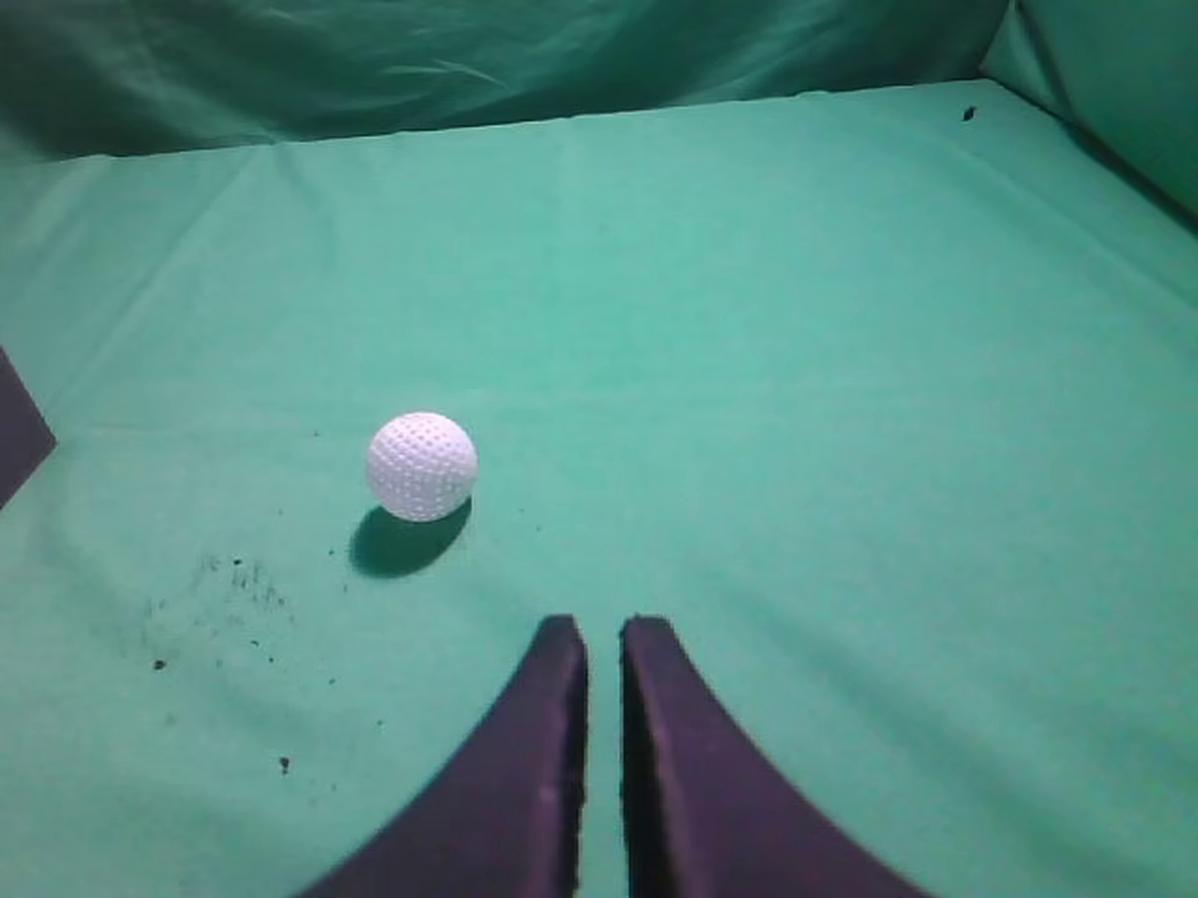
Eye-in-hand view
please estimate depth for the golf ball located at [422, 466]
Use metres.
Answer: 0.325 m
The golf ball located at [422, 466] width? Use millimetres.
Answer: 40 mm
